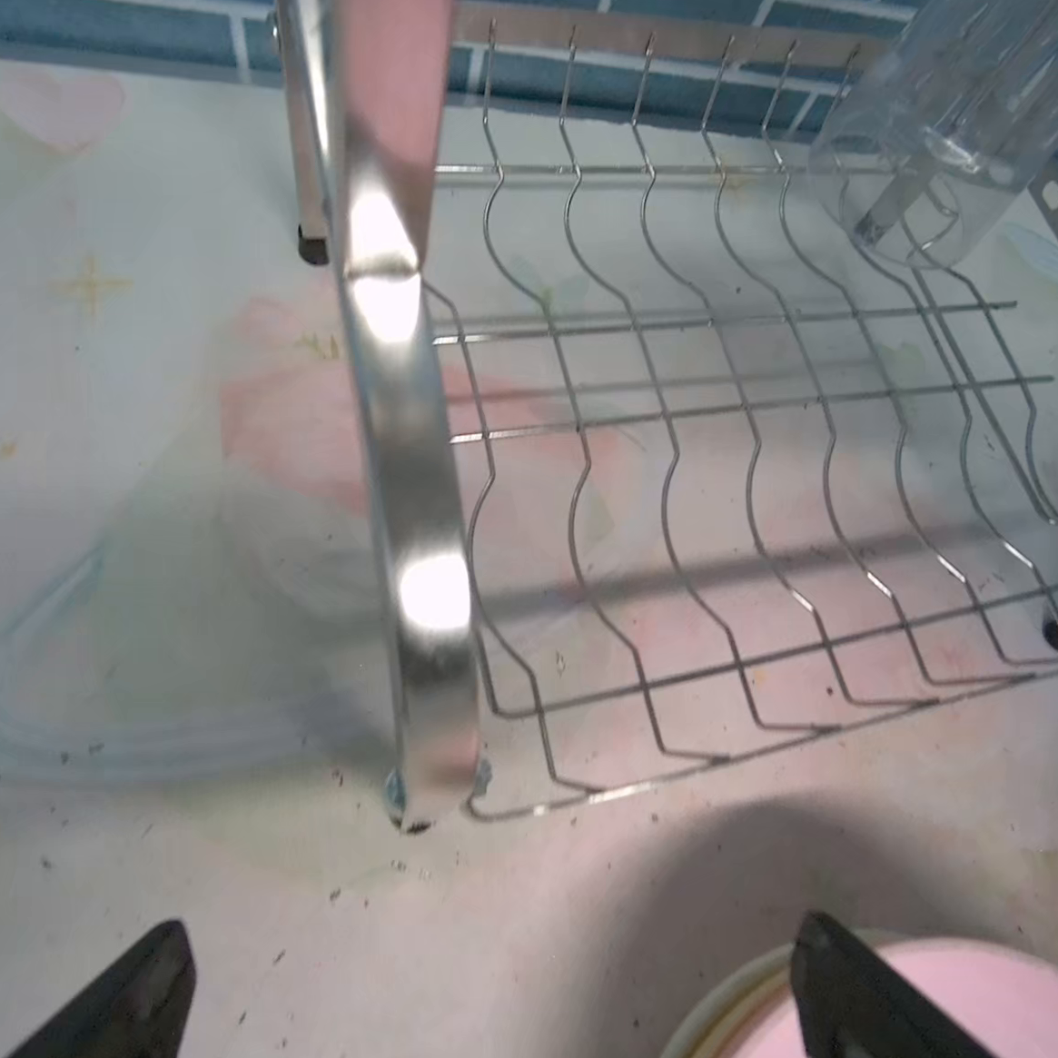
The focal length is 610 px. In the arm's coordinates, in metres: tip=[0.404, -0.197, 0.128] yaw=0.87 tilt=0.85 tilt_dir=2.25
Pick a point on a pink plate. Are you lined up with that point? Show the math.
Pink plate: at (1034, 1014)
Where the gripper would land if lowered vertically: (406, 891)
Offset right in the image ≈ 0.187 m
Offset up in the image ≈ -0.033 m
Image right, in the arm's axes = (cos(yaw), sin(yaw)) = (cos(0.87), sin(0.87)) = (0.645, 0.764)
Image up, in the arm's axes = (-sin(yaw), cos(yaw)) = (-0.764, 0.645)
Move = offset right × image right + offset up × image up = 0.187 × (0.645, 0.764) + (-0.033) × (-0.764, 0.645) = (0.146, 0.122) m
New position = tip + move = (0.404, -0.197) + (0.146, 0.122) = (0.550, -0.075) m
Length of the move = √(0.146² + 0.122²) = 0.190 m
Lined up (within 0.02 m)? 0.190 ≥ 0.02, so no
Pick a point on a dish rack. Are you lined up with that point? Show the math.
Dish rack: at (793, 443)
Where the gripper would land if lowered vertically: (406, 891)
Offset right in the image ≈ 0.173 m
Offset up in the image ≈ 0.175 m
Image right, in the arm's axes = (cos(yaw), sin(yaw)) = (cos(0.87), sin(0.87)) = (0.645, 0.764)
Image up, in the arm's axes = (-sin(yaw), cos(yaw)) = (-0.764, 0.645)
Move = offset right × image right + offset up × image up = 0.173 × (0.645, 0.764) + 0.175 × (-0.764, 0.645) = (-0.022, 0.245) m
New position = tip + move = (0.404, -0.197) + (-0.022, 0.245) = (0.382, 0.048) m
Length of the move = √((-0.022)² + 0.245²) = 0.246 m
Lined up (within 0.02 m)? 0.246 ≥ 0.02, so no
